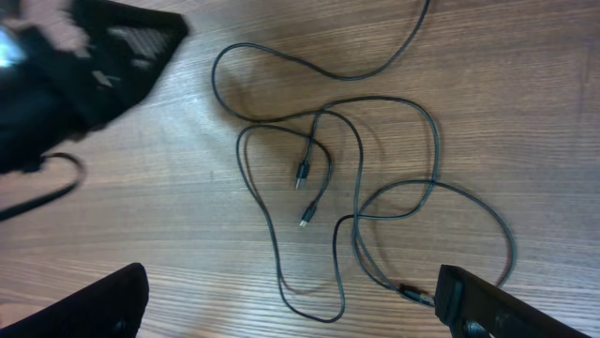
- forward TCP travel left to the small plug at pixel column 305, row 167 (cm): 23.8
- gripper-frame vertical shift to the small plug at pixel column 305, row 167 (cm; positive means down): 6.9
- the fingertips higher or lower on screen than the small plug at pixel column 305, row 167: lower
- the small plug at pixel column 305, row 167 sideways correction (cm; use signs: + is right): 0.8
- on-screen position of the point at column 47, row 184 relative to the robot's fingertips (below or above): above
